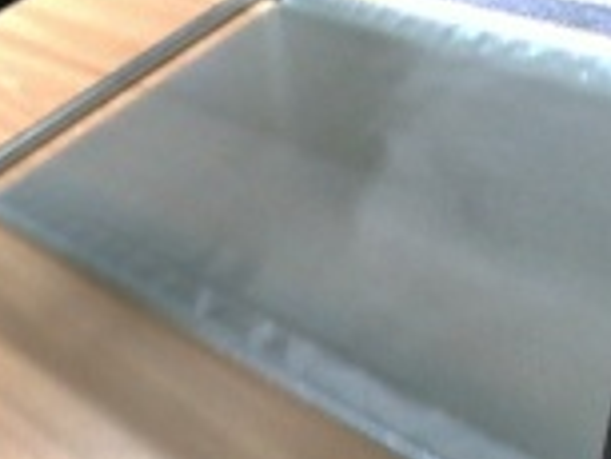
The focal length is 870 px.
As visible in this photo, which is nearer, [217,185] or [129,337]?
[129,337]

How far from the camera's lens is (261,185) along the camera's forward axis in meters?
0.437

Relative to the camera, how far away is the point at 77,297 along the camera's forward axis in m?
0.388

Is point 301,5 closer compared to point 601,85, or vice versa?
point 601,85

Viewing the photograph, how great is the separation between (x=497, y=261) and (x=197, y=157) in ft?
0.534

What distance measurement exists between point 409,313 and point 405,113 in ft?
0.465

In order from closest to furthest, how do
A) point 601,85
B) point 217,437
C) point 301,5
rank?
point 217,437
point 601,85
point 301,5

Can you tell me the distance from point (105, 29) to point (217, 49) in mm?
92

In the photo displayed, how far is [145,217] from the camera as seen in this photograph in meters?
0.426

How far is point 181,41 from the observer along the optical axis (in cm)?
54.3

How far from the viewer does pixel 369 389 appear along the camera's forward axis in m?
0.336

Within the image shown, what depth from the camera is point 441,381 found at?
1.113 ft

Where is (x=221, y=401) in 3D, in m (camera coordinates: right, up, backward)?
(-0.033, -0.068, -0.339)

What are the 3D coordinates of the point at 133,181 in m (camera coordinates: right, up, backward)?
(-0.090, 0.025, -0.450)

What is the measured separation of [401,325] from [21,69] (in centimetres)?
32.4

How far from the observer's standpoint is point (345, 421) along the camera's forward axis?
1.071 feet

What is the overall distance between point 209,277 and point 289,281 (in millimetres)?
36

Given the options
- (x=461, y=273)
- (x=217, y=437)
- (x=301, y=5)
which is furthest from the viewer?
(x=301, y=5)

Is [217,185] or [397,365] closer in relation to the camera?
[397,365]

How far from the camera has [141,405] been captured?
34.0cm

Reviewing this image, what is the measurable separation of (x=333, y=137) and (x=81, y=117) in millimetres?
149

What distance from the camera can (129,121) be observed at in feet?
1.608

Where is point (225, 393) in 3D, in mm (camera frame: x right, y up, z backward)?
(-32, -65, -342)
